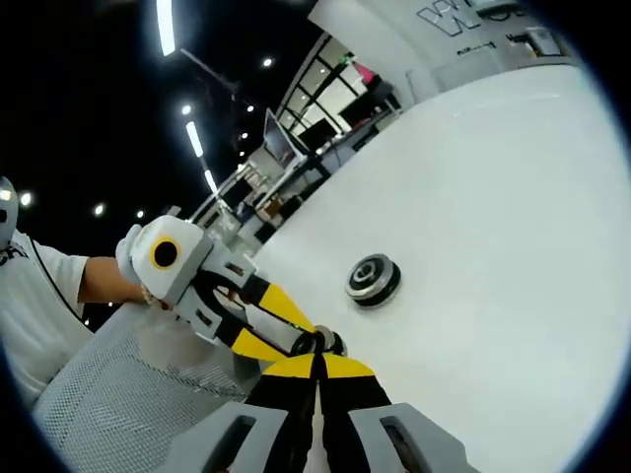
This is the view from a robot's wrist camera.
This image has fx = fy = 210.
How far from point (311, 206) is point (287, 116), in cm?
Answer:
485.4 centimeters.
In terms of distance from the camera, by what margin does point (287, 116) exceed point (176, 153), in cm?
Answer:
153.8 centimeters.
Is point (439, 107) farther from the camera than point (403, 202), or is it the other way around?
Answer:
Point (439, 107).
